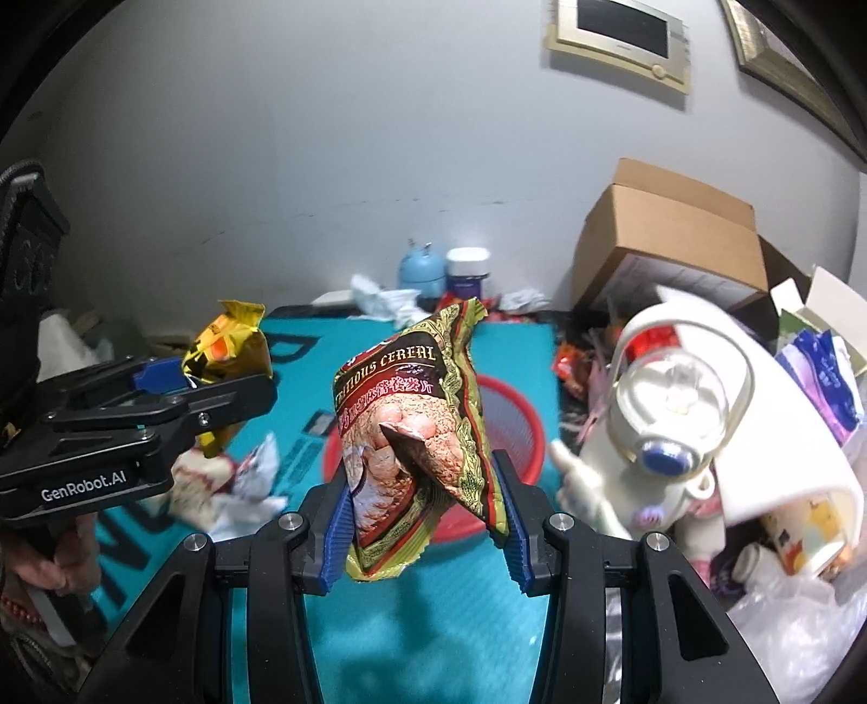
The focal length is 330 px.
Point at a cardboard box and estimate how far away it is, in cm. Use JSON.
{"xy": [667, 239], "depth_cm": 27.2}
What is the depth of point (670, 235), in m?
0.271
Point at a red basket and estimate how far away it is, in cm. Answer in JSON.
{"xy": [521, 428], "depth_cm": 26.9}
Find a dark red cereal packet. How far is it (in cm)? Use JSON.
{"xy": [418, 412], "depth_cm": 9.1}
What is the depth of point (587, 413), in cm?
35.2
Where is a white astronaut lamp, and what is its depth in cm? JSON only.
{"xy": [667, 428], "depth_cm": 13.5}
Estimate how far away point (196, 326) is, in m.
0.858
